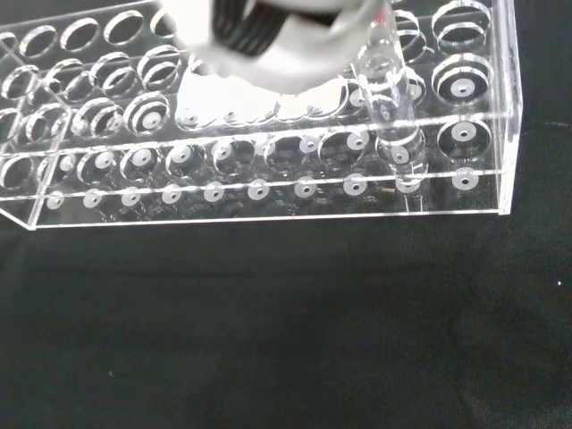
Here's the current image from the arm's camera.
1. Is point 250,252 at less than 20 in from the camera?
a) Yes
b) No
a
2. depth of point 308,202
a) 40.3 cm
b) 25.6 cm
b
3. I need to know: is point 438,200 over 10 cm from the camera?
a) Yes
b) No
a
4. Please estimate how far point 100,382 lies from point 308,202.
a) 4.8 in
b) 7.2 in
a
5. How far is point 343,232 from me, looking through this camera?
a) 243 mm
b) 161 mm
a
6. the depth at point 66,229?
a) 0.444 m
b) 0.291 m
b
